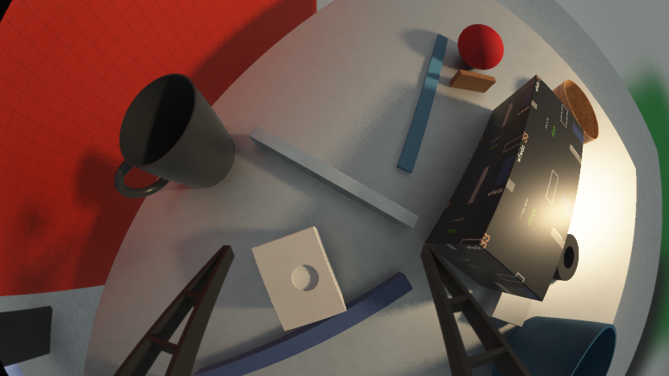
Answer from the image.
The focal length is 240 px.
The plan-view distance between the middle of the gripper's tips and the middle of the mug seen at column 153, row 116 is 15.5 centimeters.
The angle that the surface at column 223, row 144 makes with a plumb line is 4°.
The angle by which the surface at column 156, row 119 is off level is 88°.
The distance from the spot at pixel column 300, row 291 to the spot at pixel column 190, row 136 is 13.0 centimeters.
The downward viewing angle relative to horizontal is 78°.
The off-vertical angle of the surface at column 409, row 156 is 90°.
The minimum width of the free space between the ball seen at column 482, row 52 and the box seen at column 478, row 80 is 1.7 centimeters.
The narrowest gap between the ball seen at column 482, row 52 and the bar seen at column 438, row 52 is 1.7 centimeters.
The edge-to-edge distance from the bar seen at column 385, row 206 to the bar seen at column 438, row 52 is 3.9 centimeters.
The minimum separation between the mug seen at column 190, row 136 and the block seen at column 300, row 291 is 7.9 centimeters.
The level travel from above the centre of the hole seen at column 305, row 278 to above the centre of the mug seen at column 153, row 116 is 15.8 centimeters.
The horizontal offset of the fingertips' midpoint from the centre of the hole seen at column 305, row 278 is 2.5 centimeters.
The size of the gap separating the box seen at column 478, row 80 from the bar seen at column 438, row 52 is 1.6 centimeters.
